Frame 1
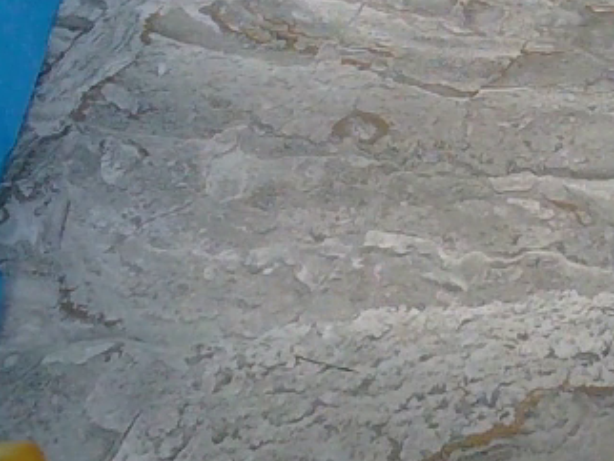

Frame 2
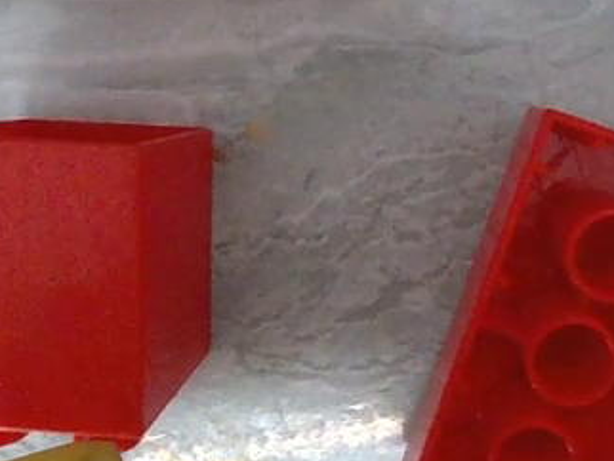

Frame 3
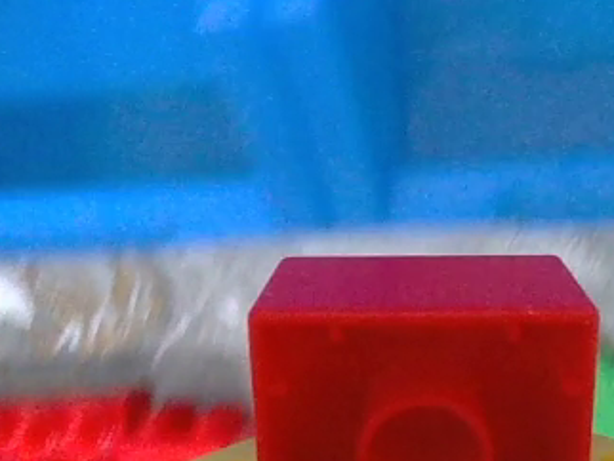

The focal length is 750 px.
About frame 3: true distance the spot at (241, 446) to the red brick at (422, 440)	33 millimetres.
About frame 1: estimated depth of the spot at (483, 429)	149 millimetres.
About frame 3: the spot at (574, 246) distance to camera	218 millimetres.
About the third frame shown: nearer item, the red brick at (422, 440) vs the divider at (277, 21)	The red brick.
